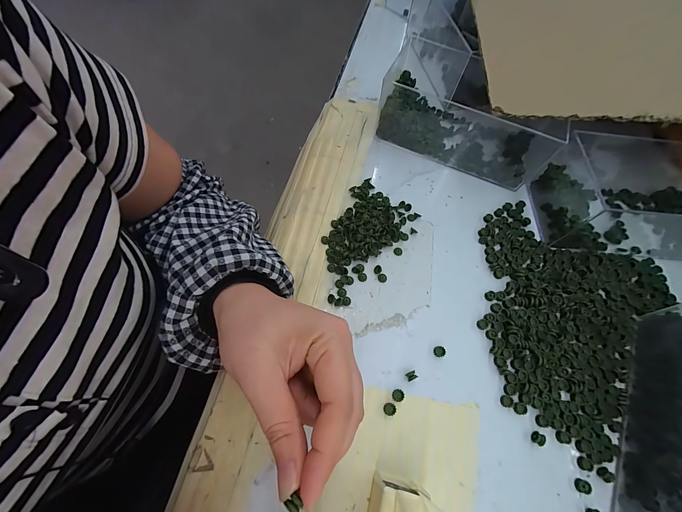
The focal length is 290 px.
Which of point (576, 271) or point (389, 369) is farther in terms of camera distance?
point (576, 271)

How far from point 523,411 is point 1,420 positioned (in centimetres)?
32.8

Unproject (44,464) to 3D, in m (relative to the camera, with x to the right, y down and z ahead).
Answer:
(-0.183, 0.128, 0.179)

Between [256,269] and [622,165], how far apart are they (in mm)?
437

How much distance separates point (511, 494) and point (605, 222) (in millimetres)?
273

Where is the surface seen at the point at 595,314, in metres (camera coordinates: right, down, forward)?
(0.226, 0.051, 0.257)

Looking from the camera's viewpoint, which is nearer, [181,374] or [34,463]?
[34,463]

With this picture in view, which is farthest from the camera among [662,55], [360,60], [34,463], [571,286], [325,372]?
[360,60]

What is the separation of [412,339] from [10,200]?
0.868ft

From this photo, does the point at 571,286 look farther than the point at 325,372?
Yes

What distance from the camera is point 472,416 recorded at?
0.22 m

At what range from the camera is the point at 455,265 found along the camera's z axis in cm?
27.7

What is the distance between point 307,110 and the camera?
59.05 inches

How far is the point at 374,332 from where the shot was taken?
24.5cm

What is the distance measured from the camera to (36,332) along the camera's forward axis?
0.527 ft

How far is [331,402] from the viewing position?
0.472 feet

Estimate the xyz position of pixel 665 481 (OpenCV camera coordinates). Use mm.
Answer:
(210, 146, 187)

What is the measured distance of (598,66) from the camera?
1.045ft

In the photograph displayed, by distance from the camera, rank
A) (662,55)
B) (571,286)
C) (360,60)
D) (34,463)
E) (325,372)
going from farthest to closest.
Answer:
1. (360,60)
2. (662,55)
3. (571,286)
4. (34,463)
5. (325,372)

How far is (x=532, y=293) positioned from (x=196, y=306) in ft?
0.90

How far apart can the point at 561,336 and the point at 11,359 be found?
1.230 feet

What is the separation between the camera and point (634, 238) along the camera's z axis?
29.8 cm

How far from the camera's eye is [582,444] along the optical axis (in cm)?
21.6
